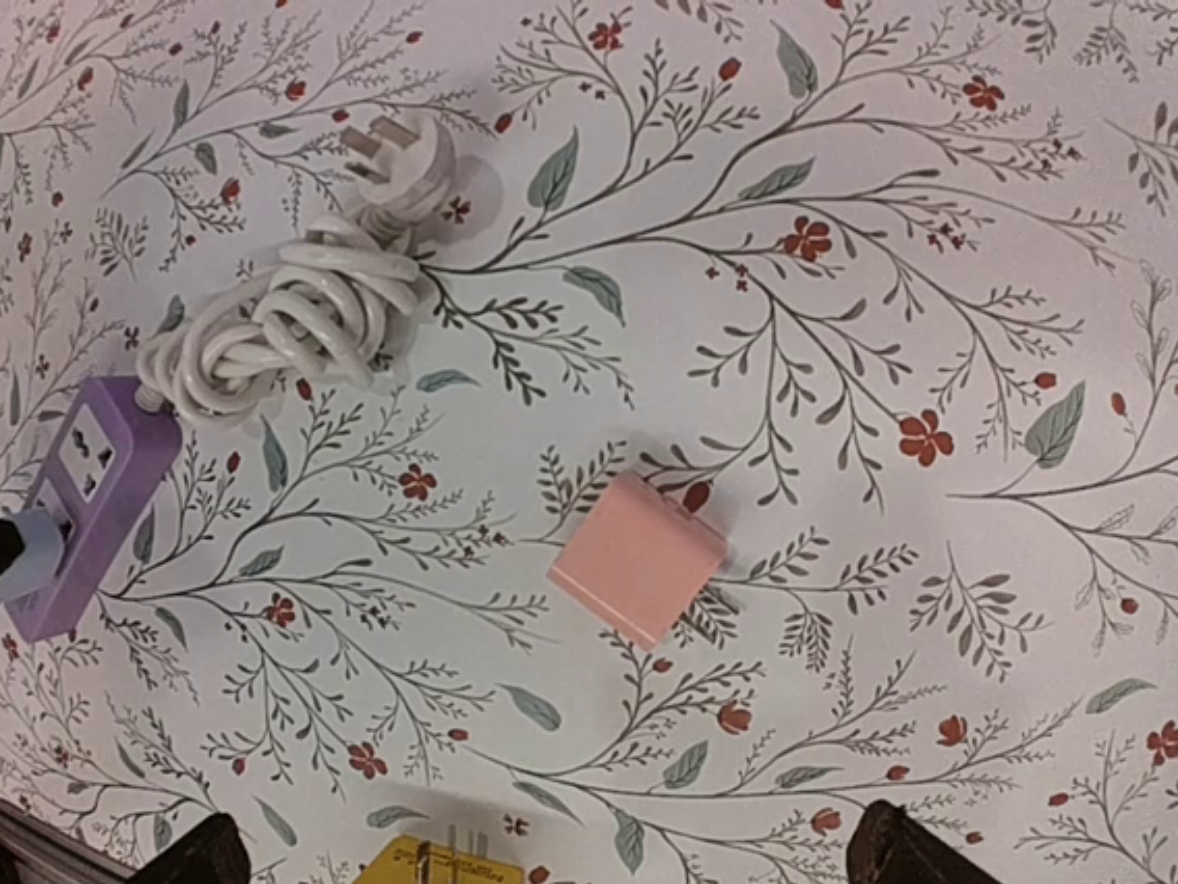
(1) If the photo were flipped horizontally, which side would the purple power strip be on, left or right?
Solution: right
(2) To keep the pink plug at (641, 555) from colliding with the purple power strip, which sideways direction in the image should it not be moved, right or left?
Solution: left
